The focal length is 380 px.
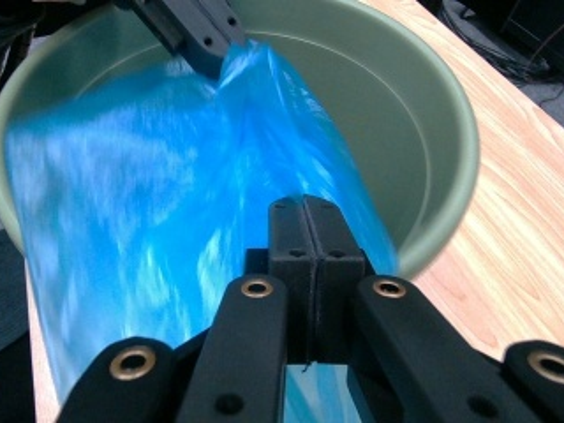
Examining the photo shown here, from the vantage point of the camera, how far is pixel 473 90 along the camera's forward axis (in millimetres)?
502

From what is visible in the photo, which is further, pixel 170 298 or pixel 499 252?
pixel 499 252

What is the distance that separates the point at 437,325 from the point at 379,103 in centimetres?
19.6

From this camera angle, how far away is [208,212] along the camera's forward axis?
12.7 cm

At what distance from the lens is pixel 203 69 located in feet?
0.46

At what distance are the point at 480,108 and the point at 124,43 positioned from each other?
429mm

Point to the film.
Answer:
(155,219)

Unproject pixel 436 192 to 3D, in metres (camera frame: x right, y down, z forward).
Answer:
(0.068, -0.008, 0.174)

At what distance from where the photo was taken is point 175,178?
13.7 cm

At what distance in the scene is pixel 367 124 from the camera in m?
0.25

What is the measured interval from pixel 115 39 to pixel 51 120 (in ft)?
0.27

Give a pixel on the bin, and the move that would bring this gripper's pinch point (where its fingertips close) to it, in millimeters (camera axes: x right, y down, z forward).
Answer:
(455,148), offset (74, -34, 60)

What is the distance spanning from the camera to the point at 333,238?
0.282ft

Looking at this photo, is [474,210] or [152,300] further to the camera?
[474,210]

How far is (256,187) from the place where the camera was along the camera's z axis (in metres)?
0.13

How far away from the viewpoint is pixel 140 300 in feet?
0.38

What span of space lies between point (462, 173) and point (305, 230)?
98 mm

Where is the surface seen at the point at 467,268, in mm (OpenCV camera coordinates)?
(170, 53, 359)

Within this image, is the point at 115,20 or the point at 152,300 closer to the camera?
the point at 152,300
